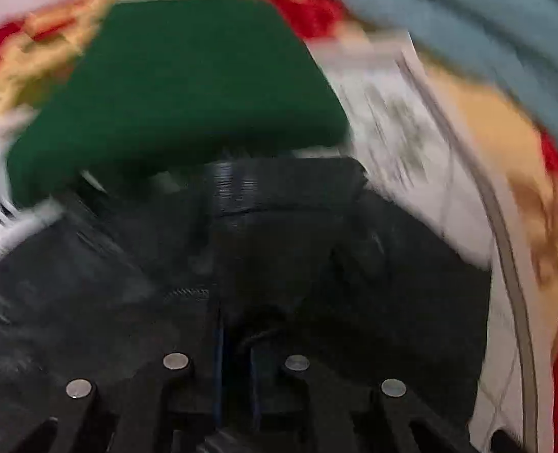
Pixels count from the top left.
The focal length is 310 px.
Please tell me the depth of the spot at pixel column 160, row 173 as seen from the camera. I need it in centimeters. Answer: 22.8 centimeters
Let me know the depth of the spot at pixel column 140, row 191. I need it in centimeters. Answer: 22.3 centimeters
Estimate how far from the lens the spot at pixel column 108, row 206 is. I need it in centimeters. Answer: 20.7 centimeters
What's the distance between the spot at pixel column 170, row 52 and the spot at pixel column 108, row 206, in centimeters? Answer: 14.6 centimeters
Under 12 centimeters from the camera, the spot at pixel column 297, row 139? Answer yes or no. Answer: no
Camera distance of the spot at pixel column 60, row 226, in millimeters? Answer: 207 millimeters
